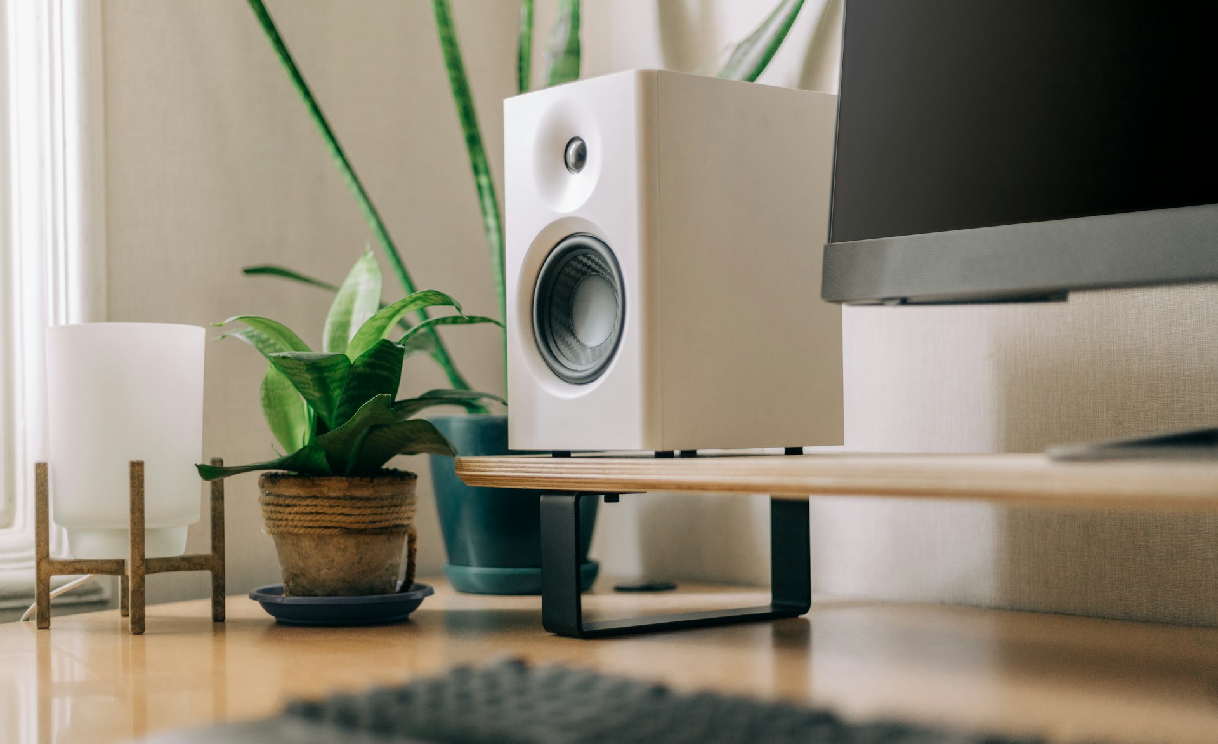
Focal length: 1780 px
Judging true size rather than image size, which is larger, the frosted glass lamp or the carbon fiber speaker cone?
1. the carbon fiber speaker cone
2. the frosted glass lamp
2
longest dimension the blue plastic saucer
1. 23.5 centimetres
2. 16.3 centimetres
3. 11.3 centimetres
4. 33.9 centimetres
3
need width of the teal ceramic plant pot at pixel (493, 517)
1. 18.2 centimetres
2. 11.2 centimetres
2
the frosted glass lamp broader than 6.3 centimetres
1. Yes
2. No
1
